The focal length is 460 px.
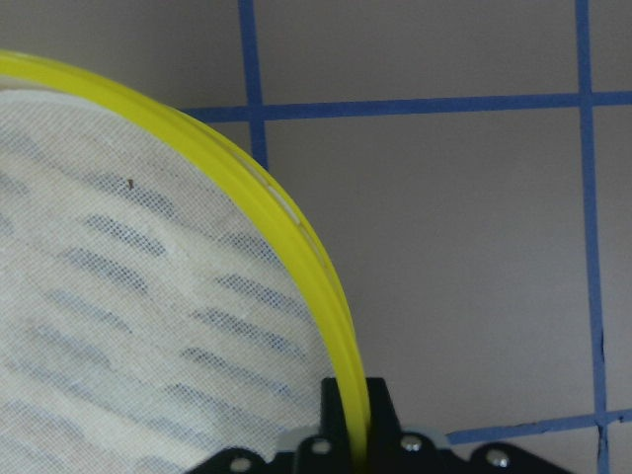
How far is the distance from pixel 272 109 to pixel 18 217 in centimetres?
18.0

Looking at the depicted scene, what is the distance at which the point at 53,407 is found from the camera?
162 mm

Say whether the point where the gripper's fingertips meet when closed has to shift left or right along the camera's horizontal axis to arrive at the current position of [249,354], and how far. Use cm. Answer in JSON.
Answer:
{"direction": "left", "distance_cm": 3.5}

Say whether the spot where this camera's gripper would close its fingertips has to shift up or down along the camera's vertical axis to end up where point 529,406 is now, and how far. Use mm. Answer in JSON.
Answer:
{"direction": "down", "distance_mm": 65}

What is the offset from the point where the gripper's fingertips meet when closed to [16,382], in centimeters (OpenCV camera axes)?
(-12.0, -0.7, 0.2)

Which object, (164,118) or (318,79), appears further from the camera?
(318,79)

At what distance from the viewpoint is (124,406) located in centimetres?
16.0

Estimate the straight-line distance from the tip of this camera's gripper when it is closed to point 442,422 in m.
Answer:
0.195

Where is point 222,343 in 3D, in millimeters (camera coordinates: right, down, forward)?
(-33, 36, 152)

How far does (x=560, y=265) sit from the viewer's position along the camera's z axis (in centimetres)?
32.6

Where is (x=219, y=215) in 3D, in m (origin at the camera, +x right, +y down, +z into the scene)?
(-0.032, -0.006, 0.142)

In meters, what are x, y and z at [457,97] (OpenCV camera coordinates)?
(0.092, -0.093, 0.311)

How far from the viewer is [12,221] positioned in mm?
150

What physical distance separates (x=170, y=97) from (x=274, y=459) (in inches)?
9.53

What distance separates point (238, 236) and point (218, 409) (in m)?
0.060

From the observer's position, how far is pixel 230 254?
145 millimetres

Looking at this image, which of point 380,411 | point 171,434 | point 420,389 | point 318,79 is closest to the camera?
point 380,411

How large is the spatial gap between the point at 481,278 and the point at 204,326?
0.226m

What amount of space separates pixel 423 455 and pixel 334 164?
0.221 m

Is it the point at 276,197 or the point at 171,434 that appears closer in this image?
the point at 276,197

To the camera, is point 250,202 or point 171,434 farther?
point 171,434

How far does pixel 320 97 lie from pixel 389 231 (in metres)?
0.101

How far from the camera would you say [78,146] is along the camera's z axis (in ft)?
0.463

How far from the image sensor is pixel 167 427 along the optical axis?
0.519ft

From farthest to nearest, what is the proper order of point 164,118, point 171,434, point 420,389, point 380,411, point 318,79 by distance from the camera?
point 420,389 > point 318,79 > point 171,434 > point 380,411 > point 164,118

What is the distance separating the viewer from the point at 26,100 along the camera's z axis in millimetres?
137

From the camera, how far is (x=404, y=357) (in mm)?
318
